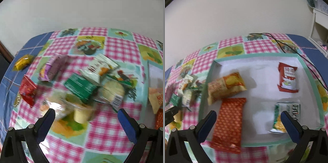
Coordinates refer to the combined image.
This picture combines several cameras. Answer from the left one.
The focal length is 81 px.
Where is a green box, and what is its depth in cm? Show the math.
Location: (79, 87)
Edges: (68, 77), (93, 96)
Span in pixels = √((93 − 68)² + (96 − 77)²) = 31 px
Real span ≈ 7.2 cm
Depth = focal length × real span ÷ span in pixels = 81 × 7.2 ÷ 31 = 18.8 cm
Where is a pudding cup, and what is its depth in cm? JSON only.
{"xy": [82, 114], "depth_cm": 14.7}
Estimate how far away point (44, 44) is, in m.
0.334
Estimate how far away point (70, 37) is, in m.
0.306
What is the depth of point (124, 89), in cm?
16.6
